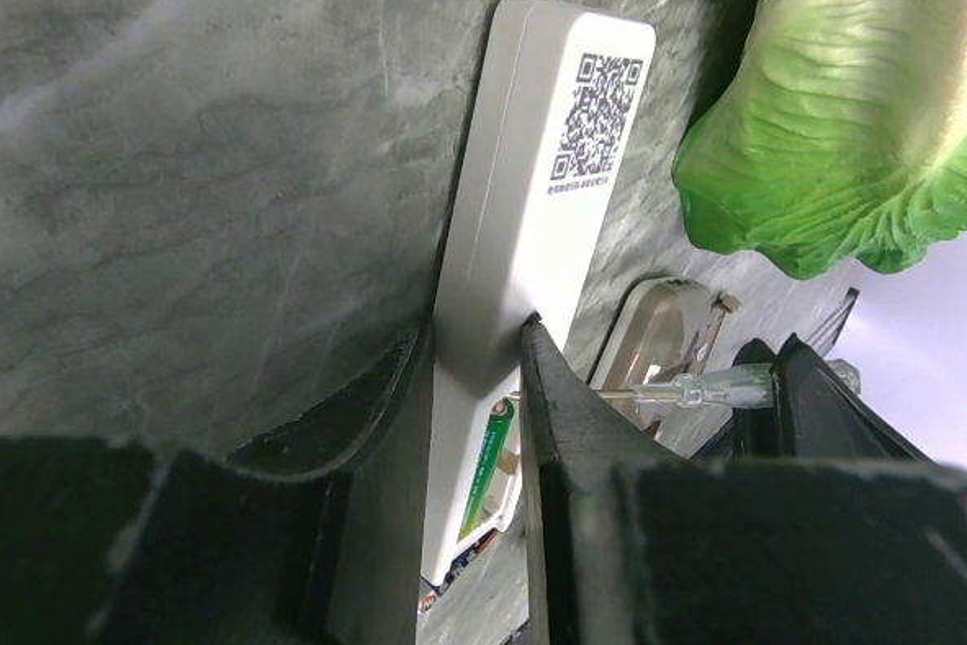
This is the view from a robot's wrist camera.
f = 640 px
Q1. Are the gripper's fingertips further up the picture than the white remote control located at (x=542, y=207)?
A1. No.

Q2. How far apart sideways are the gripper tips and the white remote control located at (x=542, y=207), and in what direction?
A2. Right by 1.3 cm.

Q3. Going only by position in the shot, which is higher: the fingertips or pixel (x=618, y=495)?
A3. The fingertips.

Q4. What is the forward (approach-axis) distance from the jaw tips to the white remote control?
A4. Approximately 0.9 cm.

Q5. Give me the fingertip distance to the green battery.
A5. Approximately 4.6 cm.

